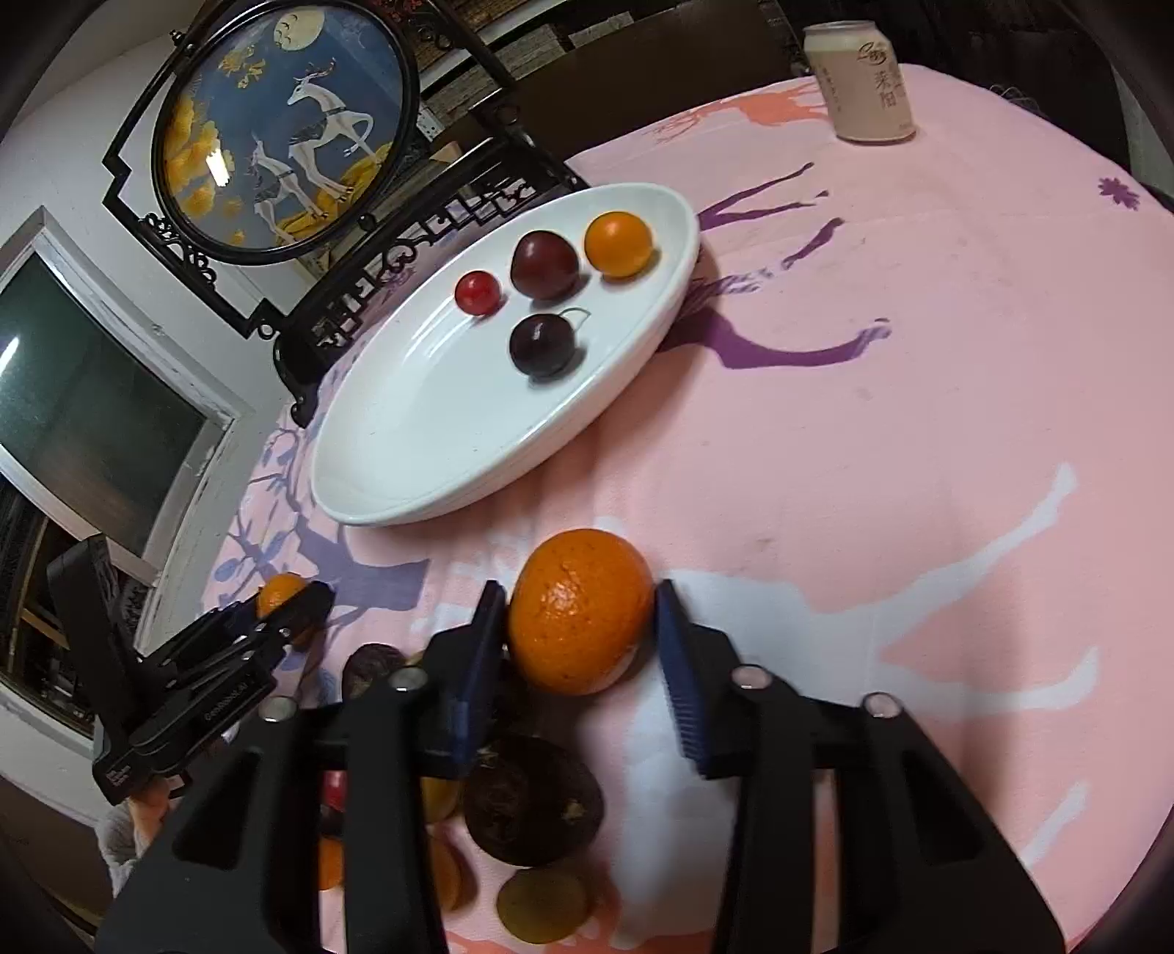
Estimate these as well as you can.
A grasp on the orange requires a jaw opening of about 3.6 centimeters.
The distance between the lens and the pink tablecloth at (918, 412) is 10.8 centimeters.
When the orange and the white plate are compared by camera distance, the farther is the white plate.
